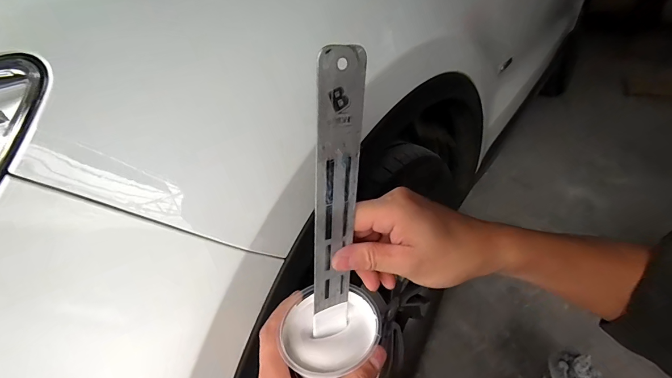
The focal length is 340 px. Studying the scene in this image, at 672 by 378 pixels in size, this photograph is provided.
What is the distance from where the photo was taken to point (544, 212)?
1586 millimetres

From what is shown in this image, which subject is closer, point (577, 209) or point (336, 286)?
point (336, 286)

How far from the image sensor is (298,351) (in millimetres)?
277

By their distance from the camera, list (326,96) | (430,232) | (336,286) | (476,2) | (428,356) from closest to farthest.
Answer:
(326,96) → (430,232) → (336,286) → (476,2) → (428,356)

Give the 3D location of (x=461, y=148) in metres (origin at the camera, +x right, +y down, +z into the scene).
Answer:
(0.330, -0.107, 0.901)

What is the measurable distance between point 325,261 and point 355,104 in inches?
4.77

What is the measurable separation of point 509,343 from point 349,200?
102.4 centimetres

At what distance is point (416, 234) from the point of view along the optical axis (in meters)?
0.243

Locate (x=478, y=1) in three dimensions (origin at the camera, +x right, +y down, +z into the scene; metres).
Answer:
(0.312, -0.408, 0.747)

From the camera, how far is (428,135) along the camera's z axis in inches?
36.38

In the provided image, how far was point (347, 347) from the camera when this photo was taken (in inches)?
11.08

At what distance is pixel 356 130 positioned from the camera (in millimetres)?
223

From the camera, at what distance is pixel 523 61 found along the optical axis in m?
1.197

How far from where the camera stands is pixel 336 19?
28.25 inches

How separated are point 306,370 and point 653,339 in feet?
0.889

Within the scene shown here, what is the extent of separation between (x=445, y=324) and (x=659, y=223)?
0.952 metres

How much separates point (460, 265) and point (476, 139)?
0.683 metres

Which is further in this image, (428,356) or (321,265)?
(428,356)

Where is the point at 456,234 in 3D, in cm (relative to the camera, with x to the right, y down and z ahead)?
(8.7, 3.3, 24.8)

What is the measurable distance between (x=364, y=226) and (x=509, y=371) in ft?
3.171

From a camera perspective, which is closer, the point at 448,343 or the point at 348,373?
the point at 348,373

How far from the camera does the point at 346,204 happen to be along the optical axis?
0.809ft

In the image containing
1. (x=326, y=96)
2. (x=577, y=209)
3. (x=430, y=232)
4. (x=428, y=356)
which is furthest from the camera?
(x=577, y=209)
